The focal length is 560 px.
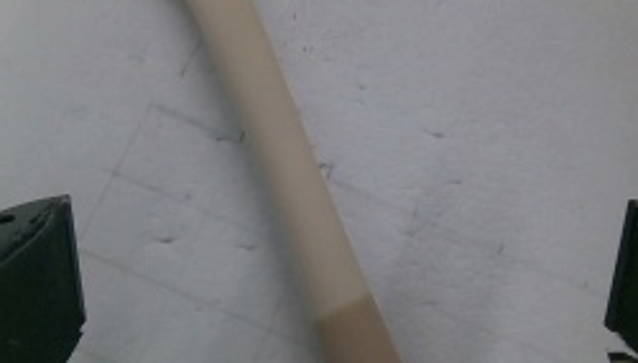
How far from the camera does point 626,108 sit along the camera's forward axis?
0.165 m

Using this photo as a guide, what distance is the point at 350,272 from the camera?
0.134 m

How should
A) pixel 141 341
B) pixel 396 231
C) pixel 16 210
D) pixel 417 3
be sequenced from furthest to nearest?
pixel 417 3, pixel 396 231, pixel 141 341, pixel 16 210

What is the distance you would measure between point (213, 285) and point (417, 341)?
0.163 feet

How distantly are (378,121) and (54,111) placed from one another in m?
0.082

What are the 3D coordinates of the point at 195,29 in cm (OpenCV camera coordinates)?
(-3.3, -4.1, 14.7)

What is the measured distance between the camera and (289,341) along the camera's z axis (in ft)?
0.412

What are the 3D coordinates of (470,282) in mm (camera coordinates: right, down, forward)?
(37, 25, 139)

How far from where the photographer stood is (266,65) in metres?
0.145

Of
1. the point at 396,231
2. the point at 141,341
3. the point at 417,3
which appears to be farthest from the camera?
the point at 417,3

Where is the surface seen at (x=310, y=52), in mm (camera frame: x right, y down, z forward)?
(-3, -35, 152)

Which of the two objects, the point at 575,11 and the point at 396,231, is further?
the point at 575,11

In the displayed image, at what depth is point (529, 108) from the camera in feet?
0.523

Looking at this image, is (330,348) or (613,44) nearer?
(330,348)

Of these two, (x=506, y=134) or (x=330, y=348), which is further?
(x=506, y=134)

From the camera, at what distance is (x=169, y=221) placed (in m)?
0.129

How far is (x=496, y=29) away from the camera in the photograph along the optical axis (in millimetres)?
166

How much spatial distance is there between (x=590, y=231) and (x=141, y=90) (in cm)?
12.3

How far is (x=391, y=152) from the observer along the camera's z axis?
5.77 inches

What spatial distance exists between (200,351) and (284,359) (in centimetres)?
1.9

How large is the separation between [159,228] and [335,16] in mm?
77

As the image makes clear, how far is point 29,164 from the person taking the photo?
12.7 cm

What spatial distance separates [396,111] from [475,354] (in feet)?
0.212
